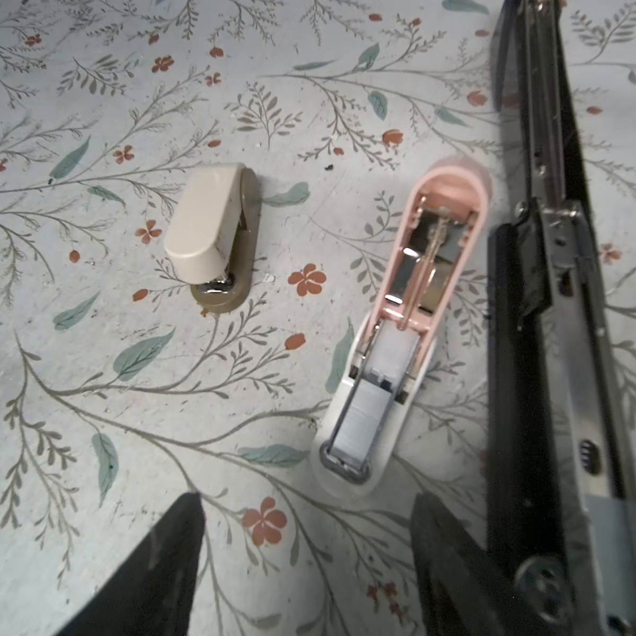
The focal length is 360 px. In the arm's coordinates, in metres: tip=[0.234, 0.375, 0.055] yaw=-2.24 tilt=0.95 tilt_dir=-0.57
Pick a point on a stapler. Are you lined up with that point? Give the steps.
Stapler: pixel (215, 223)
Going straight down, the gripper lands at: (319, 510)
Gap right in the picture ≈ -0.035 m
Gap up in the picture ≈ 0.095 m
Picture right, in the arm's axes = (cos(yaw), sin(yaw)) = (cos(-2.24), sin(-2.24)) = (-0.620, -0.784)
Picture up, in the arm's axes = (-sin(yaw), cos(yaw)) = (0.784, -0.620)
Move = gap right × picture right + gap up × picture up = -0.035 × (-0.620, -0.784) + 0.095 × (0.784, -0.620) = (0.096, -0.031) m
Goal = tip + move = (0.234, 0.375) + (0.096, -0.031) = (0.330, 0.344) m
Length of the move = √(0.096² + (-0.031)²) = 0.101 m
Lined up (within 0.02 m)? 0.101 ≥ 0.02, so no
